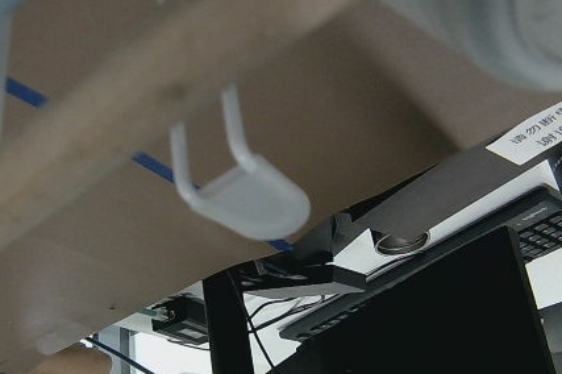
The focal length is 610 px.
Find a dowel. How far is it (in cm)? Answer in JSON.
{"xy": [149, 98], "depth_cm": 7.8}
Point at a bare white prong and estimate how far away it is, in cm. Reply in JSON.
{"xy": [237, 194], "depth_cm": 12.8}
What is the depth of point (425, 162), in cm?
40.8
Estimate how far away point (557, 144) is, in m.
0.472
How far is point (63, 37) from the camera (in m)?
0.279
